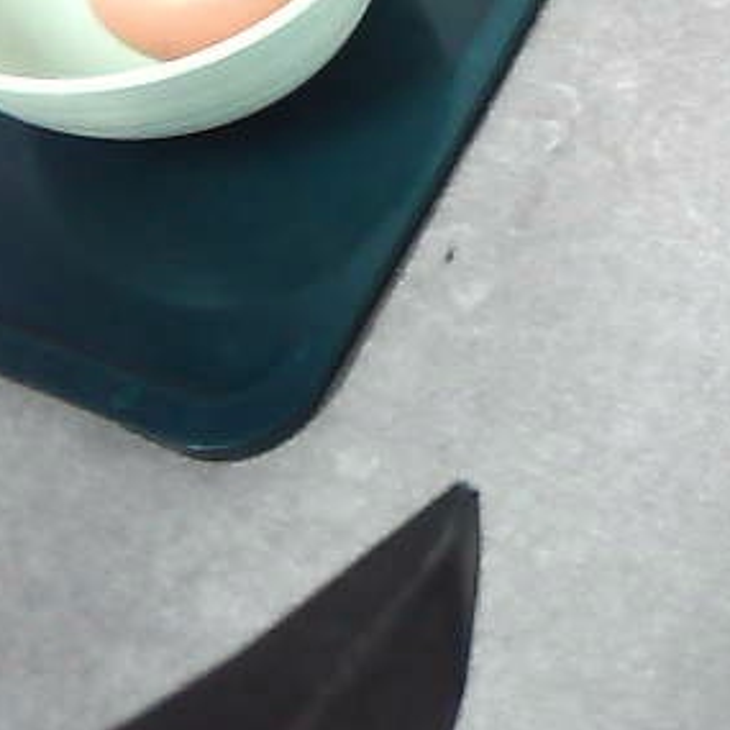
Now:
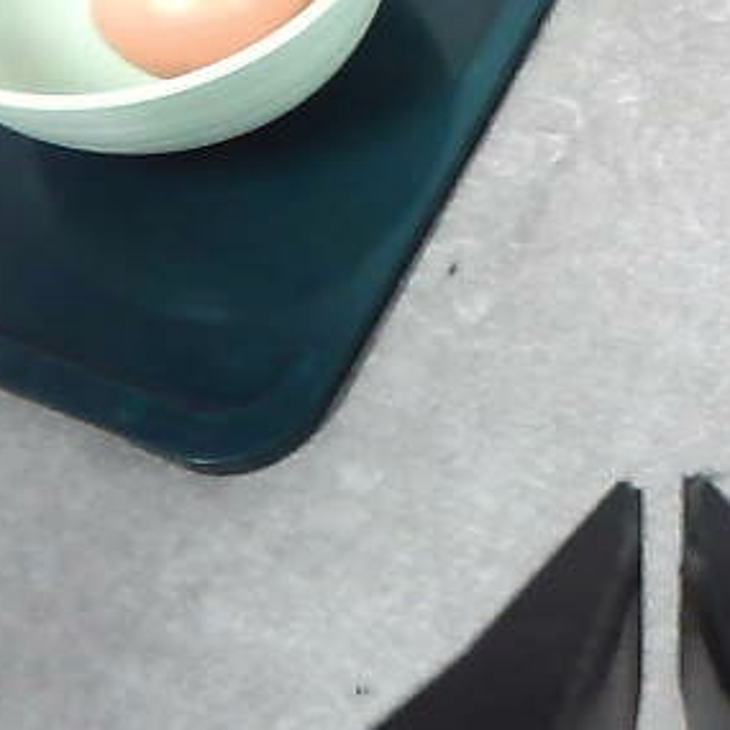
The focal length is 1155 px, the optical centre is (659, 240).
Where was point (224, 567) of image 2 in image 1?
[220, 553]
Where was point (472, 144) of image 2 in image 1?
[470, 130]
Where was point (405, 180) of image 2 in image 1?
[403, 166]
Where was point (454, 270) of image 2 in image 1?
[451, 256]
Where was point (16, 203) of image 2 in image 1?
[11, 188]
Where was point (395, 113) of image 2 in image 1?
[392, 99]
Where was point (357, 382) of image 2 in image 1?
[354, 369]
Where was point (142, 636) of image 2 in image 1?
[138, 622]
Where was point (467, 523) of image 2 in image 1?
hidden
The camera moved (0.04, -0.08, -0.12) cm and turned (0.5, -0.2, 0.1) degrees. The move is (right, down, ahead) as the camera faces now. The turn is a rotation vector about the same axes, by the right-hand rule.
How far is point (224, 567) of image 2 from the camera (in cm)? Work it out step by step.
Same point in image 1: (220, 553)
Lens distortion: small
Without the rotation = (220, 553) rotated by (-0.5, 0.2, -0.1) degrees = (224, 564)
Shift in y = 564 − 567 = -3 px, too small to triangulate
Depth ≈ 27.4 cm
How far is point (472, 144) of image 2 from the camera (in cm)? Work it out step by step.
Same point in image 1: (470, 130)
Lens distortion: small
Without the rotation = (470, 130) rotated by (-0.5, 0.2, -0.1) degrees = (474, 141)
Shift in y = 141 − 144 = -3 px, too small to triangulate
Depth ≈ 32.9 cm
